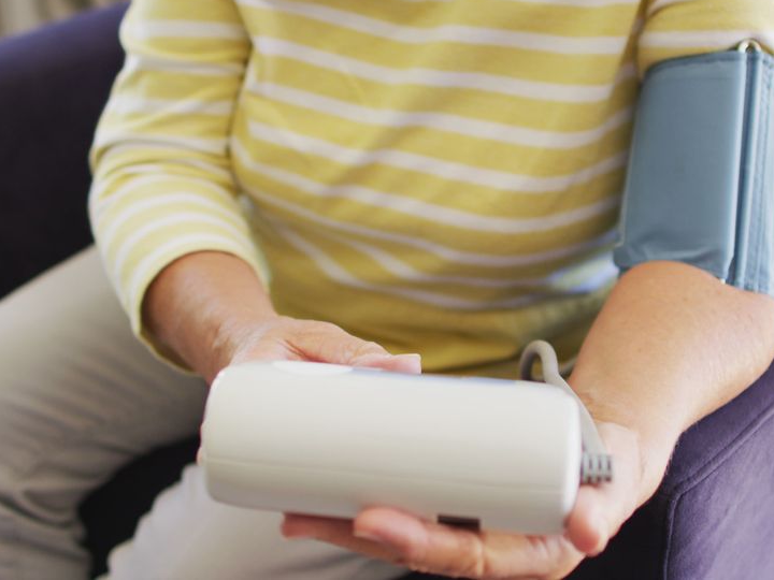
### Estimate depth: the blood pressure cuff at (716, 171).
Somewhere near 0.855m.

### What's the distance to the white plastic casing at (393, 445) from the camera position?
Close to 0.721m.

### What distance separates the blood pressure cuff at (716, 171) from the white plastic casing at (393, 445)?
Just about 0.241m.

